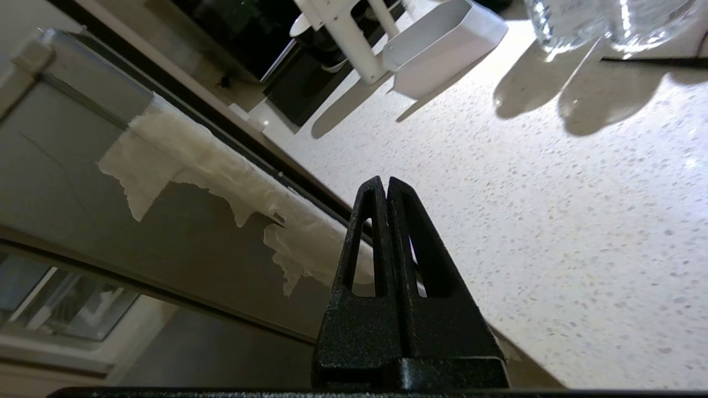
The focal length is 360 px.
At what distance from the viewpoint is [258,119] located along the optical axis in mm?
855

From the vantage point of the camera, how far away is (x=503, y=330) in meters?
0.30

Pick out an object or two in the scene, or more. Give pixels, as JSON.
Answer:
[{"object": "white rack", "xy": [437, 45]}, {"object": "speckled counter", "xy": [553, 221]}]

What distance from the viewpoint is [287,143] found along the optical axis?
0.70 metres

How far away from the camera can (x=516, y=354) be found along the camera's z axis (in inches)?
11.28
